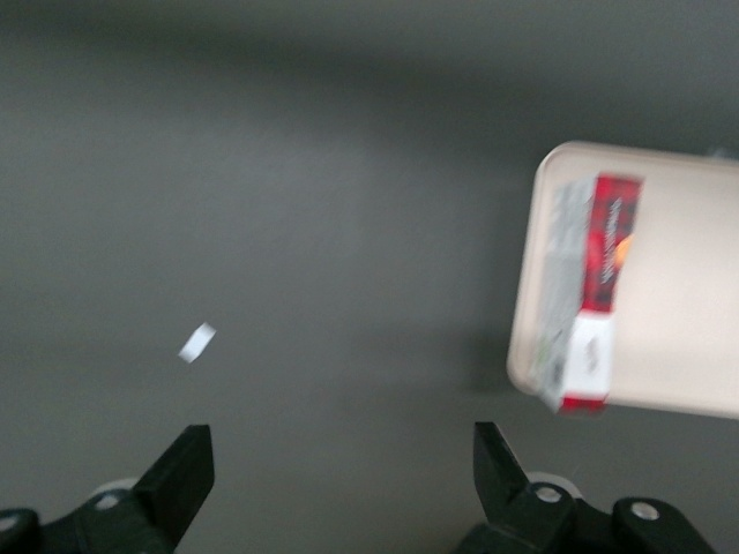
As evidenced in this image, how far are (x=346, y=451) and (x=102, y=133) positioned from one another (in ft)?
1.442

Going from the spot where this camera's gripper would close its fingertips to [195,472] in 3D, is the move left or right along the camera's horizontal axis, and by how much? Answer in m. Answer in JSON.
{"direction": "left", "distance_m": 0.041}

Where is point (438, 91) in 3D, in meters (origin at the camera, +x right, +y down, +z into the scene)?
(0.069, -0.201, 0.468)

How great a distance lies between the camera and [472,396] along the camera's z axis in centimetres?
49.9

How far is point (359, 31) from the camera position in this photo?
0.463m

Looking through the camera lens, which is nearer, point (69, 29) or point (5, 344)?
point (69, 29)

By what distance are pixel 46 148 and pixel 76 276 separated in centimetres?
14.0

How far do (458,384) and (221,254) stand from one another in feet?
0.980

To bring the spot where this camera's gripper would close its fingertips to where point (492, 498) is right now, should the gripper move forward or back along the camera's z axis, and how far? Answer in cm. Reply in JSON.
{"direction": "back", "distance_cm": 4.2}

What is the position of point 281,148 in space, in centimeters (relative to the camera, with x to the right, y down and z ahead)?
(-9.7, -14.3, 47.6)

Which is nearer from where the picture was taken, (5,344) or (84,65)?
(84,65)

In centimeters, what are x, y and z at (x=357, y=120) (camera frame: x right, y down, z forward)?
(-1.6, -17.2, 47.2)

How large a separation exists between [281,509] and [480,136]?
47.3 cm

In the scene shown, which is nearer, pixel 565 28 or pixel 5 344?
pixel 565 28

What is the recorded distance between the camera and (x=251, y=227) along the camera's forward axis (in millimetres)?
485

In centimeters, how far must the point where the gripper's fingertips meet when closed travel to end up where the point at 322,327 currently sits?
33.3

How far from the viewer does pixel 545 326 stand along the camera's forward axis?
0.463 metres

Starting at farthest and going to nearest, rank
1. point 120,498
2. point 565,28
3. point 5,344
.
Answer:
point 5,344 → point 565,28 → point 120,498

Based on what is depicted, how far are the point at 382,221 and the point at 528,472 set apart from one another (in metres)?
0.329

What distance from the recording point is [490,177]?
47.6 centimetres

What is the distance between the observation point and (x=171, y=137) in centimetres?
47.6

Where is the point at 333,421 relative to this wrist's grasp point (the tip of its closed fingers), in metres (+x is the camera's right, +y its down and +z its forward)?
(-0.033, 0.104, 0.341)

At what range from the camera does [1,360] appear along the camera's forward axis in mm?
502

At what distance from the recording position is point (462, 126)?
18.55 inches

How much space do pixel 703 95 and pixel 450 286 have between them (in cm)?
32.9

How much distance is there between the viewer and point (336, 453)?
0.508m

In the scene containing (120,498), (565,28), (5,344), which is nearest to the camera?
(120,498)
